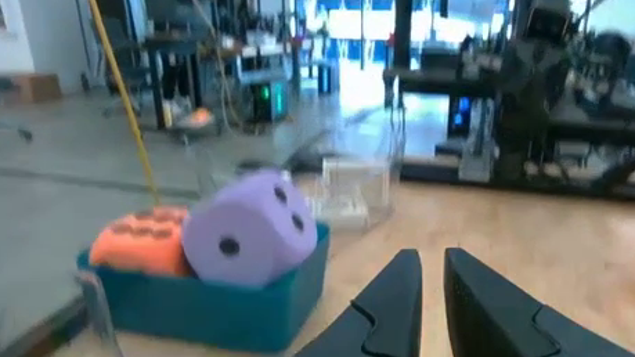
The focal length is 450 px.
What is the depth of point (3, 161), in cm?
366.6
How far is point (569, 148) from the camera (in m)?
1.000
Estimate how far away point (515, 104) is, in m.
0.673
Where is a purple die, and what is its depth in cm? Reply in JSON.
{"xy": [249, 233], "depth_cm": 33.8}
